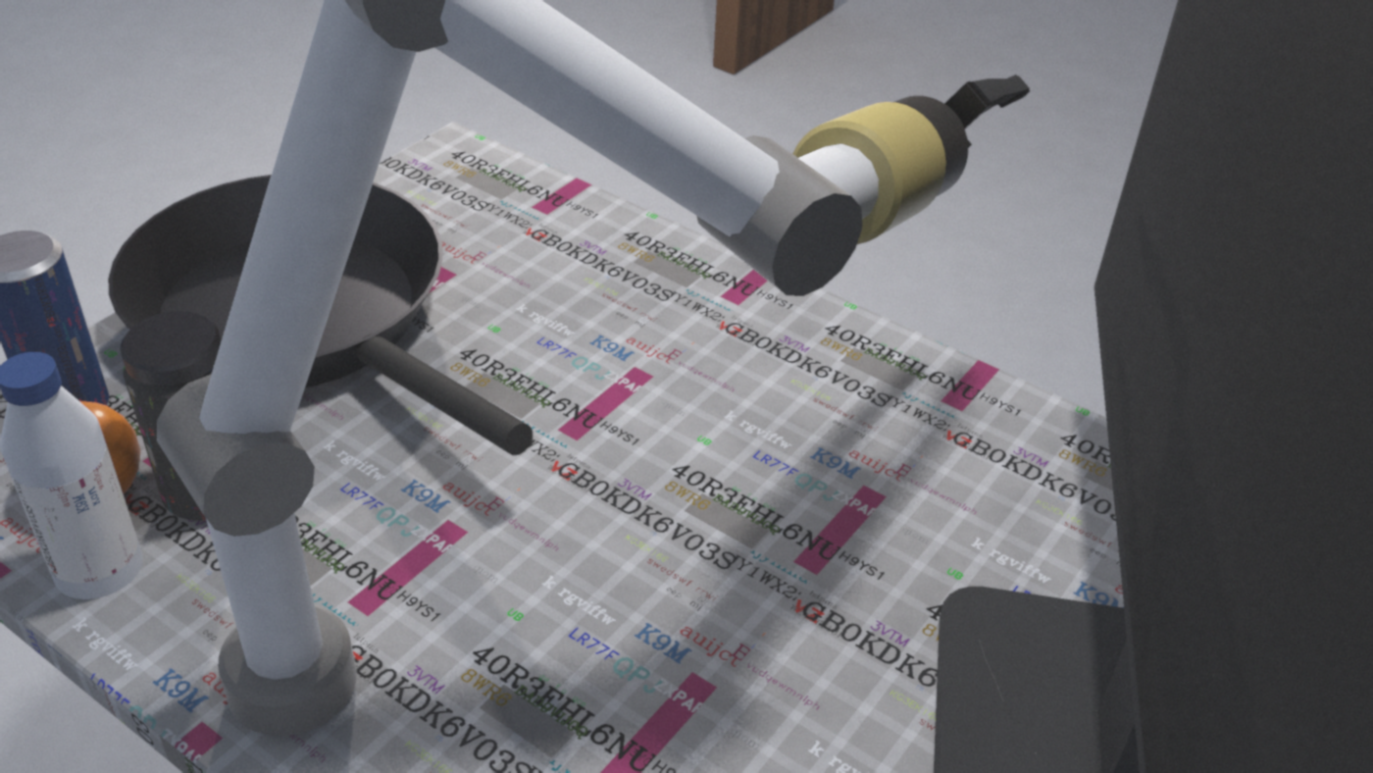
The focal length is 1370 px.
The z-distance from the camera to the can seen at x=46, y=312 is 867 mm.
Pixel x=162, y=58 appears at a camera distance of 2650 mm.
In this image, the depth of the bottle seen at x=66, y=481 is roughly 762 mm.
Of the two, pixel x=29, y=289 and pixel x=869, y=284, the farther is pixel x=869, y=284.
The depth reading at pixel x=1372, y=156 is 454 mm.
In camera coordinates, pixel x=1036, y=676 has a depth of 795 mm.
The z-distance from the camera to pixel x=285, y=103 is 2540 mm.
